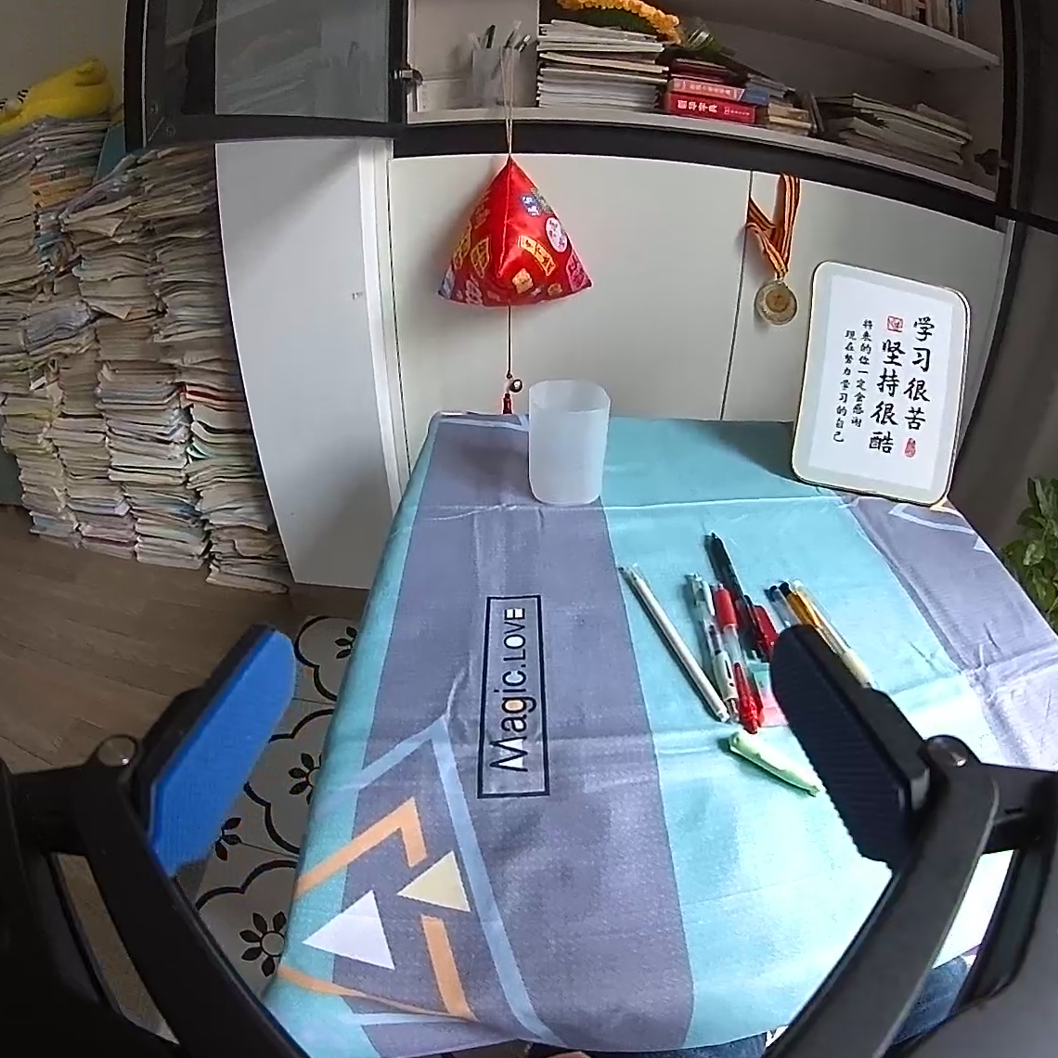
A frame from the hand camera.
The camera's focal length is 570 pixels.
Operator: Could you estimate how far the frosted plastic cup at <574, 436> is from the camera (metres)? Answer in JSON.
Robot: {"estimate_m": 0.480}
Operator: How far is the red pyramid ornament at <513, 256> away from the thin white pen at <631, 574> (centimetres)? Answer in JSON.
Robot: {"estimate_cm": 39.7}
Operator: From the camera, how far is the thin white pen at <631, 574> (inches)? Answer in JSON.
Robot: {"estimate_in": 17.1}
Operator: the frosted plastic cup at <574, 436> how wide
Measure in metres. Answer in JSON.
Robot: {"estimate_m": 0.067}
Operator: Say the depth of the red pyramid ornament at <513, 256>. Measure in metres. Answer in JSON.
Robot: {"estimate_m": 0.632}
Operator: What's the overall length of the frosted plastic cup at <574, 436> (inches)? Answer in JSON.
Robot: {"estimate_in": 4.5}
